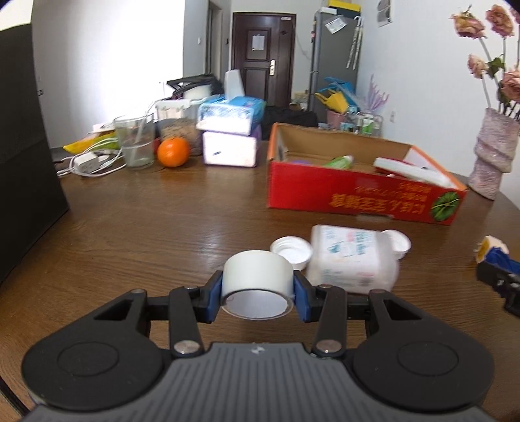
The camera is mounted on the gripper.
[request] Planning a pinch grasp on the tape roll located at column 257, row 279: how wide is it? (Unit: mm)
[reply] 38
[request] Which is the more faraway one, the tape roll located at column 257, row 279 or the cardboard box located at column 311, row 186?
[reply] cardboard box
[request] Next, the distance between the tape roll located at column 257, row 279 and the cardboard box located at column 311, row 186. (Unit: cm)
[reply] 21.5
